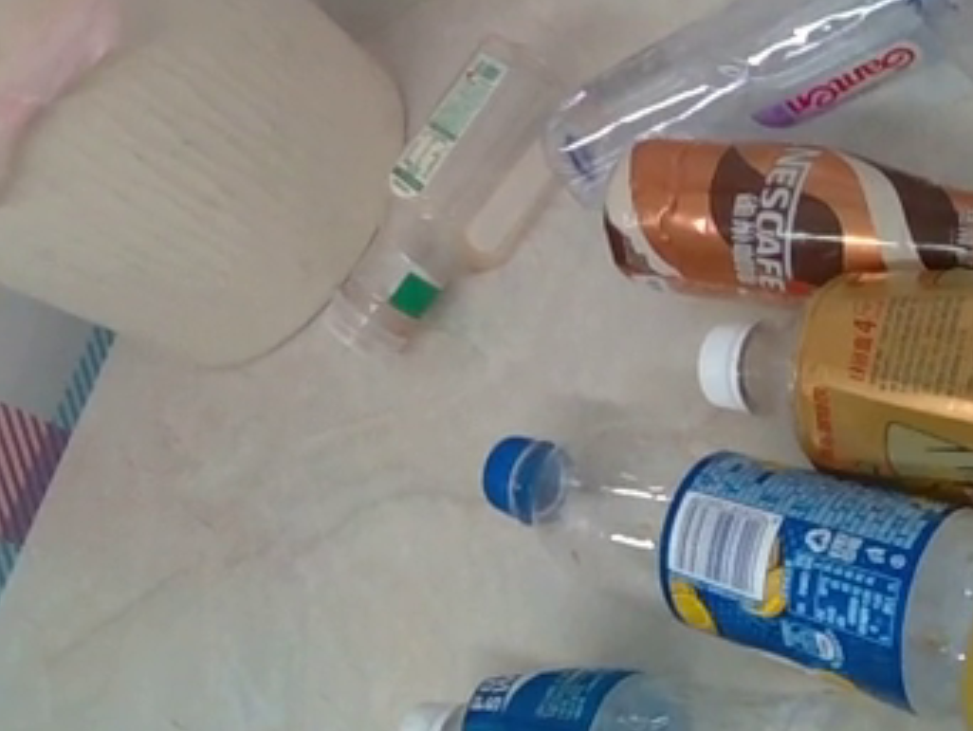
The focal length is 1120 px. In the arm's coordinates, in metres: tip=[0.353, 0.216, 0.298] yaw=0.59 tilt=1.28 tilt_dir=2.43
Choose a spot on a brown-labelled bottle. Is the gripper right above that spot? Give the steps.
Brown-labelled bottle: at (798, 217)
Spot straight below the gripper: below the picture
Gap right in the picture ≈ -0.020 m
Gap up in the picture ≈ 0.209 m
Picture right, in the arm's axes = (cos(yaw), sin(yaw)) = (cos(0.59), sin(0.59)) = (0.831, 0.556)
Picture up, in the arm's axes = (-sin(yaw), cos(yaw)) = (-0.556, 0.831)
Move = gap right × picture right + gap up × picture up = -0.020 × (0.831, 0.556) + 0.209 × (-0.556, 0.831) = (-0.133, 0.163) m
Goal = tip + move = (0.353, 0.216) + (-0.133, 0.163) = (0.220, 0.379) m
Distance to move = √((-0.133)² + 0.163²) = 0.210 m
Lined up (within 0.02 m)? 0.210 ≥ 0.02, so no
